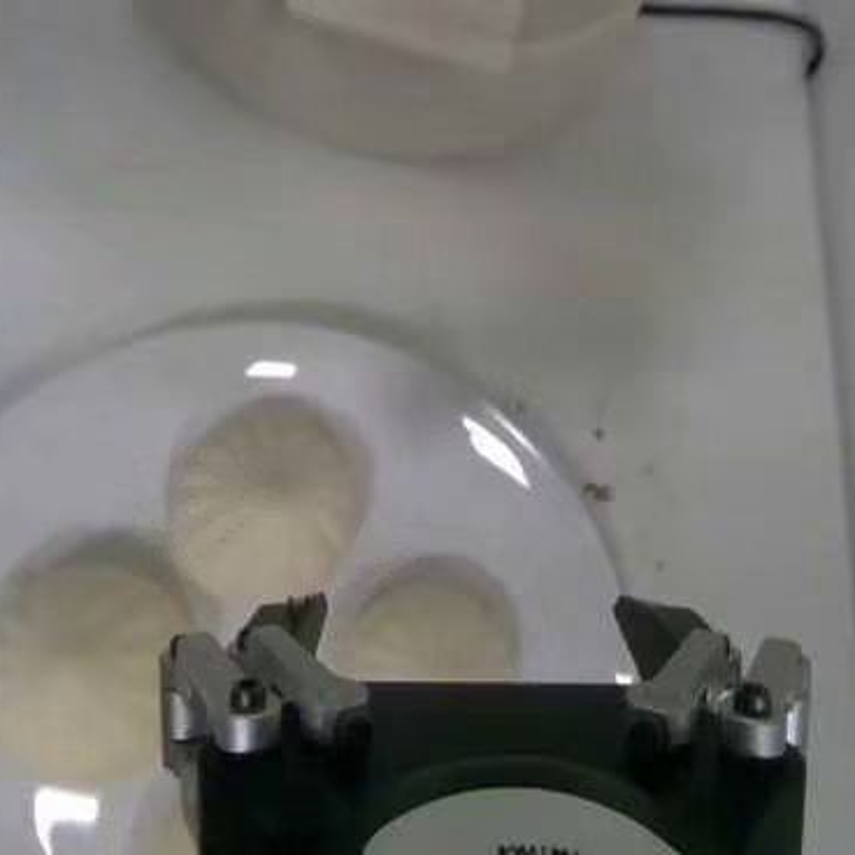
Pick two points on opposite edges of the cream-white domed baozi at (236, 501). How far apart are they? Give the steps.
Actual span ≈ 7.5 cm
Edges: (171, 509), (356, 489)
Span in the image = √((356 − 171)² + (509 − 489)²) = 186 px
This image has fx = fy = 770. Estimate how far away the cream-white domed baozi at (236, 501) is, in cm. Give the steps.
Depth = focal length × actual span / span in the image = 770 × 7.5 / 186 = 31.0 cm
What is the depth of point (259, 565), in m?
0.305
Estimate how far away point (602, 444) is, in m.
0.385
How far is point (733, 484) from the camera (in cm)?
39.8
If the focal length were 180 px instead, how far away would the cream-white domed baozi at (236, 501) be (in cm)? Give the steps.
Depth = focal length × actual span / span in the image = 180 × 7.5 / 186 = 7.3 cm
